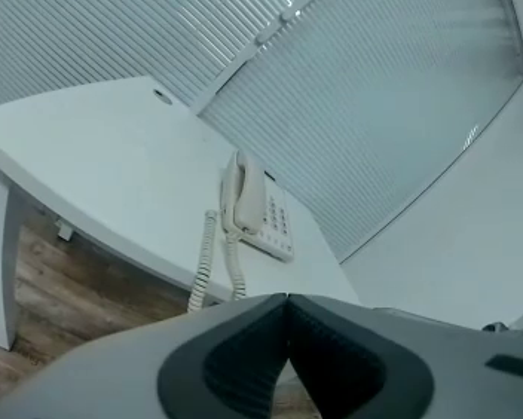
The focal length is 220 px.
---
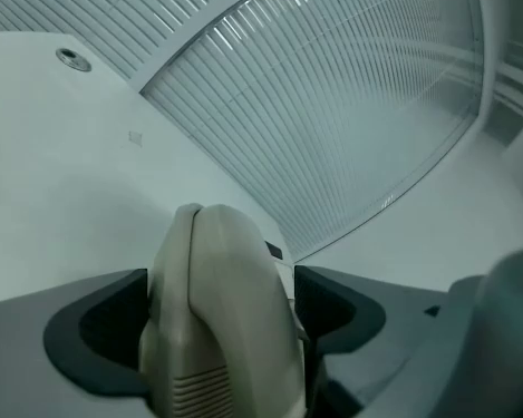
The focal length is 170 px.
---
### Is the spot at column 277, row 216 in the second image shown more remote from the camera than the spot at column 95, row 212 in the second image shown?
Yes.

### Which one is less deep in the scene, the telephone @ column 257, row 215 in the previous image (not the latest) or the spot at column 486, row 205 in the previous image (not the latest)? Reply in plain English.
From the camera's viewpoint, the closer of the telephone @ column 257, row 215 in the previous image (not the latest) and the spot at column 486, row 205 in the previous image (not the latest) is the telephone @ column 257, row 215 in the previous image (not the latest).

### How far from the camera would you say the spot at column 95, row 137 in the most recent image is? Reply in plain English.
The camera is separated from the spot at column 95, row 137 in the most recent image by 12.3 cm.

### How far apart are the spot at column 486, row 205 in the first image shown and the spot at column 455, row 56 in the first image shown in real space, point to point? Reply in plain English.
A string stretched from the spot at column 486, row 205 in the first image shown to the spot at column 455, row 56 in the first image shown would measure 75.9 cm.

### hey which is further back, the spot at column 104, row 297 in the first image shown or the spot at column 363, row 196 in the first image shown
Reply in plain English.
Out of the spot at column 104, row 297 in the first image shown and the spot at column 363, row 196 in the first image shown, the one further from the camera is the spot at column 363, row 196 in the first image shown.

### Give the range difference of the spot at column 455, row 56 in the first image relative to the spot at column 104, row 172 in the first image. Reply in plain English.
Along the optical axis, the spot at column 455, row 56 in the first image is offset behind the spot at column 104, row 172 in the first image by 41.3 cm.

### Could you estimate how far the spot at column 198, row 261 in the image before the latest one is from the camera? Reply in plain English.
The spot at column 198, row 261 in the image before the latest one is at a depth of 27.8 cm.

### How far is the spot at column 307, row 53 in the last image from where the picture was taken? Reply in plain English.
Looking through the camera, the spot at column 307, row 53 in the last image is about 31.0 cm away.

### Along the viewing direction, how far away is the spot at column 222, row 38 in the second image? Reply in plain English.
The spot at column 222, row 38 in the second image is at a depth of 24.3 cm.

